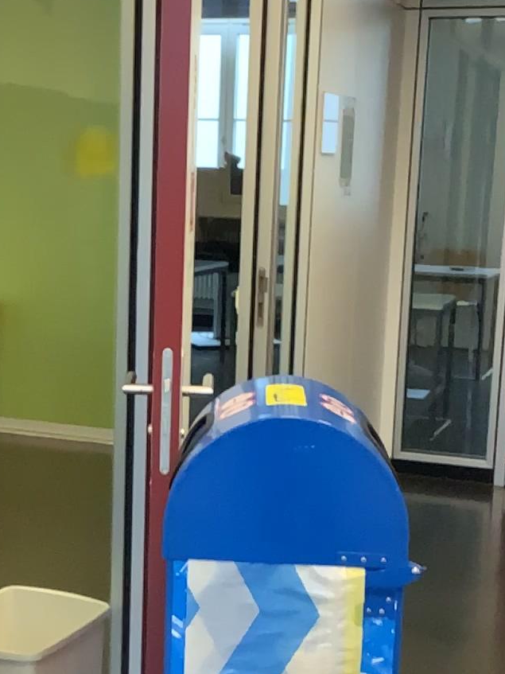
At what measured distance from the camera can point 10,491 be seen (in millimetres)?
2979

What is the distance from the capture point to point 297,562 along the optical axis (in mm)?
1922

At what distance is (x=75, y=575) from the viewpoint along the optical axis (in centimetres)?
316

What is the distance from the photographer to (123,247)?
10.1 feet

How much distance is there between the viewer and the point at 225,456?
75.2 inches

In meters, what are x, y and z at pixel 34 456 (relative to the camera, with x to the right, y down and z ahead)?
(-0.52, 0.28, 3.00)

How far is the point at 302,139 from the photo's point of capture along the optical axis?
4.51 m

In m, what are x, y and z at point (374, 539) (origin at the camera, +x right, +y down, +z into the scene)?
(0.18, 0.30, 1.90)

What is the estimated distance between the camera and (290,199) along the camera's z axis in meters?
4.53

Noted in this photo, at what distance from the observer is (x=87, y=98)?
3.00m

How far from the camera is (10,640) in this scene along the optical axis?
105 inches
